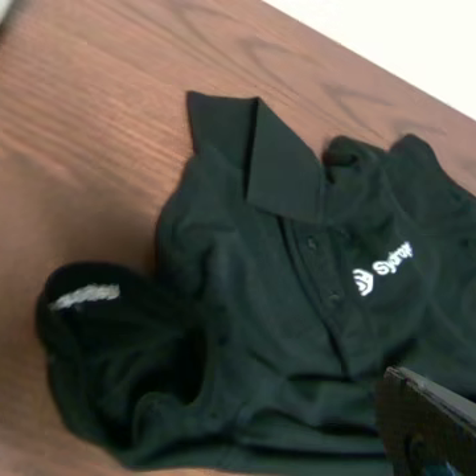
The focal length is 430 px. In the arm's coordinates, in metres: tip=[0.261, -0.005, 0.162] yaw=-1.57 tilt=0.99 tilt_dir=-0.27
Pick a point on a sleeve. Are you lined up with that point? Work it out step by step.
Sleeve: pixel (95, 307)
Going straight down, the gripper lands at: (54, 433)
Gap right in the image ≈ 0.014 m
Gap up in the image ≈ 0.071 m
Image right, in the arm's axes = (cos(yaw), sin(yaw)) = (cos(-1.57), sin(-1.57)) = (0.001, -1.000)
Image up, in the arm's axes = (-sin(yaw), cos(yaw)) = (1.000, 0.001)
Move = gap right × image right + gap up × image up = 0.014 × (0.001, -1.000) + 0.071 × (1.000, 0.001) = (0.071, -0.014) m
Goal = tip + move = (0.261, -0.005) + (0.071, -0.014) = (0.332, -0.019) m
Length of the move = √(0.071² + (-0.014)²) = 0.072 m
Lined up (within 0.02 m)? 0.072 ≥ 0.02, so no
